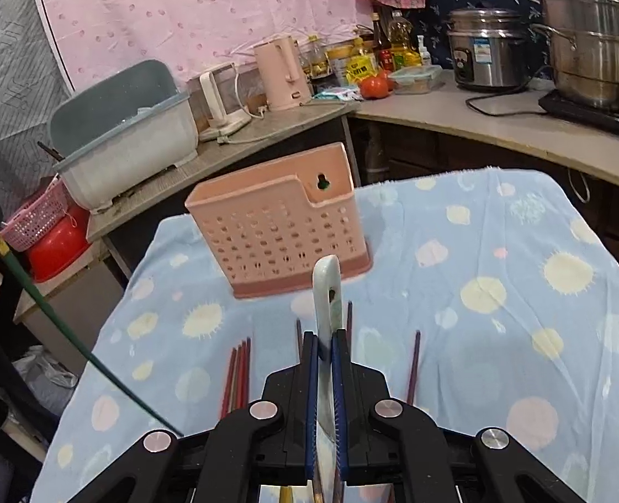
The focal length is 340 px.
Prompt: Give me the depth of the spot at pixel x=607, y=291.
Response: 10.0 inches.

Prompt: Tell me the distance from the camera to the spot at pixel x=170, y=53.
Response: 35.1 inches.

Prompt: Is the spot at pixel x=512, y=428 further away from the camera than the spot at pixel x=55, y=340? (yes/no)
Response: No.

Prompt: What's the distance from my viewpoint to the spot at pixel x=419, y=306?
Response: 13.5 inches.

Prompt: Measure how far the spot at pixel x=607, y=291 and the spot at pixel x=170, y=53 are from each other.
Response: 47.0 inches.

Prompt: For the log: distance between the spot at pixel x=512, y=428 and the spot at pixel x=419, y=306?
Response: 6.4 inches.

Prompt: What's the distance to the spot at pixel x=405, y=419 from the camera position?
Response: 2.6 inches.

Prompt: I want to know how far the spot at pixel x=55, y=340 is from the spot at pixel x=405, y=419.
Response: 40.4 inches.

